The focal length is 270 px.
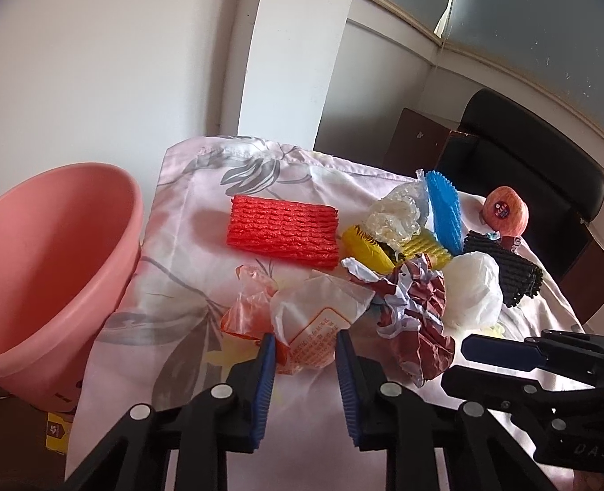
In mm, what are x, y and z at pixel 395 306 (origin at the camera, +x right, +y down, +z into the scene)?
(51, 33, 140)

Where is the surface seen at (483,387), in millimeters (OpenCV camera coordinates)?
(89, 67, 98)

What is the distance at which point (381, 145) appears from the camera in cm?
152.8

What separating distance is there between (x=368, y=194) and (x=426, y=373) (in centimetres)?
22.4

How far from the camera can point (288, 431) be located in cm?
11.5

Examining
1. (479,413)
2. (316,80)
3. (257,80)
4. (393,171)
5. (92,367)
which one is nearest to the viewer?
(479,413)

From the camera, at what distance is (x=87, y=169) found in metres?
0.204

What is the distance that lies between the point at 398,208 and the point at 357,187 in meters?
0.113

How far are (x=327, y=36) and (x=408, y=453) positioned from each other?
0.809 meters

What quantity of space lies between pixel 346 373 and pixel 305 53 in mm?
729

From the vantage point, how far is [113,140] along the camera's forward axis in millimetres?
509

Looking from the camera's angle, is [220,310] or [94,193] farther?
[94,193]

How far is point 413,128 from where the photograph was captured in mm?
788

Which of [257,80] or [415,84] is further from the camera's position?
[415,84]

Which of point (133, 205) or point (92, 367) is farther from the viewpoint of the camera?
point (133, 205)

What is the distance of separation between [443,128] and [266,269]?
795mm

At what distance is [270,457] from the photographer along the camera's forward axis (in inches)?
4.03

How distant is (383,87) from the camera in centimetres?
120.0

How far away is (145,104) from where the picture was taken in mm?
513

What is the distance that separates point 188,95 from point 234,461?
723mm

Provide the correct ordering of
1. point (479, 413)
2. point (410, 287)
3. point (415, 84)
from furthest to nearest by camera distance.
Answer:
point (415, 84) → point (410, 287) → point (479, 413)

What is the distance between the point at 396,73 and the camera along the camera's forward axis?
3.857ft

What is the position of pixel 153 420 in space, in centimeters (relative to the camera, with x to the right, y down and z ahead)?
(-4.4, 5.0, 5.9)
